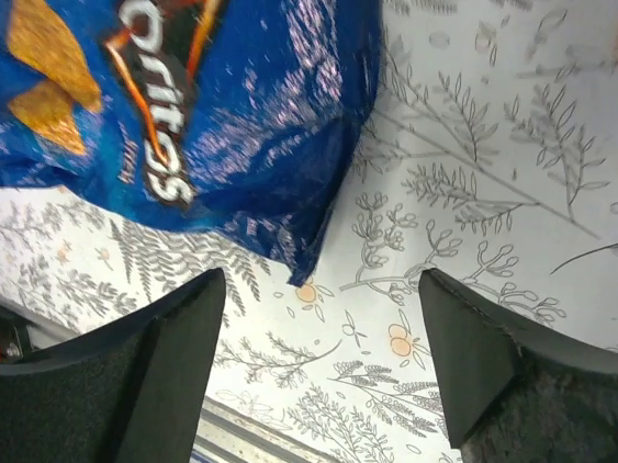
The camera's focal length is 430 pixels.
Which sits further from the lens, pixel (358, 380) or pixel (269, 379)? Pixel (269, 379).
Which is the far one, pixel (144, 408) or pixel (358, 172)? Pixel (358, 172).
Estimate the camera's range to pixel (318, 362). 24.7 cm.
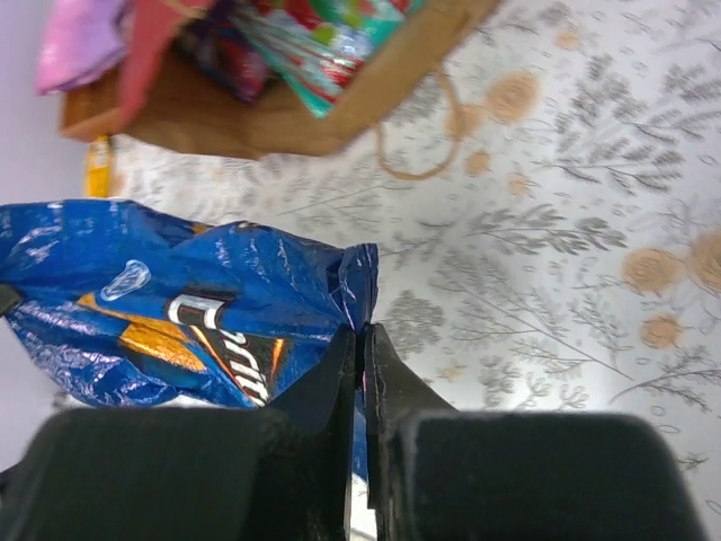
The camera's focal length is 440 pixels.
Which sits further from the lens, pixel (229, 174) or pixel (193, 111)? Pixel (229, 174).
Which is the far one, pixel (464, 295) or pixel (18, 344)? Pixel (18, 344).
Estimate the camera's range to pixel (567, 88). 31.1 cm.
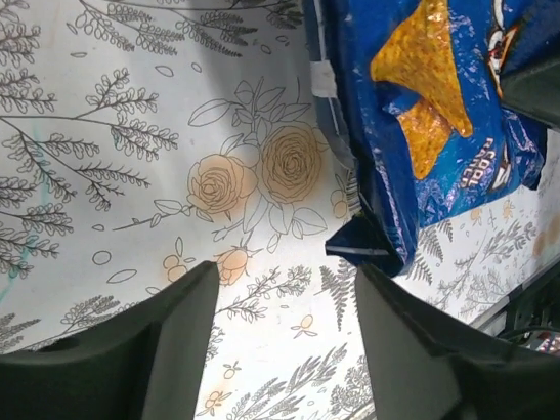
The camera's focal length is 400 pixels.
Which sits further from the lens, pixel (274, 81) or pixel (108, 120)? Pixel (274, 81).
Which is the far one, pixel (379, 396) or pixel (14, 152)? Pixel (14, 152).
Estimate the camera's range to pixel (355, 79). 14.7 cm.
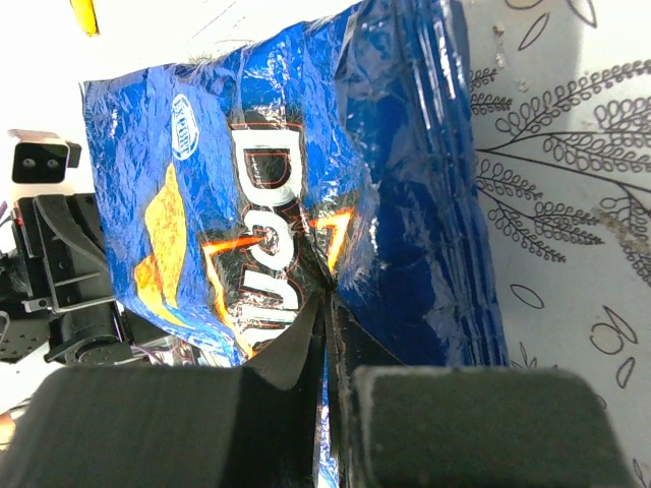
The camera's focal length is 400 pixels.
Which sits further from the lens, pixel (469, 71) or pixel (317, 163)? Pixel (317, 163).
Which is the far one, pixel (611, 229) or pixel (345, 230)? Pixel (345, 230).
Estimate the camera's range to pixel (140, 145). 21.4 cm.
